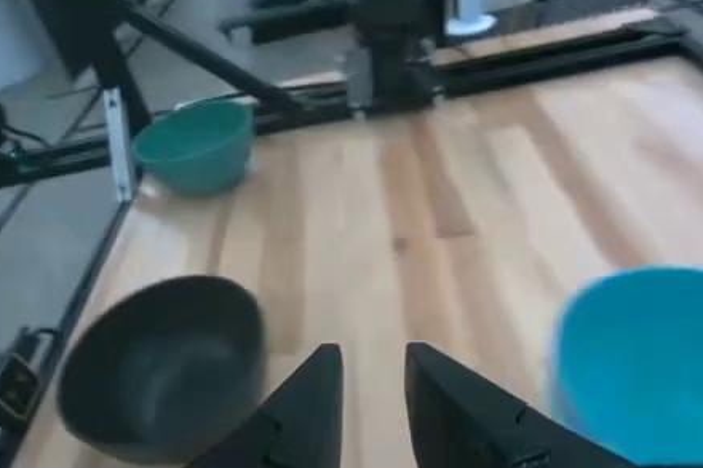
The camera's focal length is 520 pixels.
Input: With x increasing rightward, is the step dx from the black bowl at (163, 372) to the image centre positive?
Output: Yes.
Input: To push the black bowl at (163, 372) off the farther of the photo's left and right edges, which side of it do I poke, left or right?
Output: Left.
